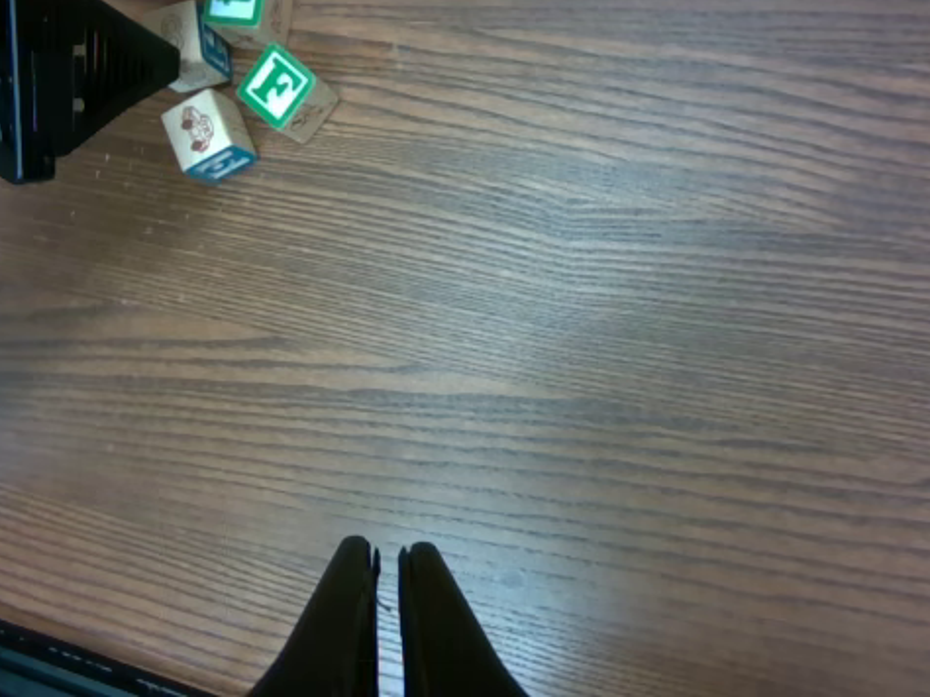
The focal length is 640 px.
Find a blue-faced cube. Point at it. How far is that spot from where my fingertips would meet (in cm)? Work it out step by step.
Where the fingertips would meet: at (402, 574), depth ≈ 9.5 cm
Blue-faced cube: at (206, 130), depth ≈ 30.2 cm
Ahead = object depth - fingertip depth = 30.2 - 9.5 = 20.7 cm
Right of the fingertips ≈ -9.4 cm
Down from the fingertips ≈ -13.5 cm
Distance = √(ahead² + right² + down²) = √(20.7² + (-9.4)² + (-13.5)²) = 26.4 cm
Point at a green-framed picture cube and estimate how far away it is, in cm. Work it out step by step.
Pixel: (285, 95)
Edge pixels: (253, 67), (321, 124)
Size in pixels = √((321 - 253)² + (124 - 67)²) = 89 px
Real size ≈ 4.0 cm
Depth = focal length × real size / size in pixels = 640 × 4.0 / 89 = 28.8 cm
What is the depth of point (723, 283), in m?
0.28
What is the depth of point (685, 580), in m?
0.29
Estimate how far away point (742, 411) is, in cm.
28.0
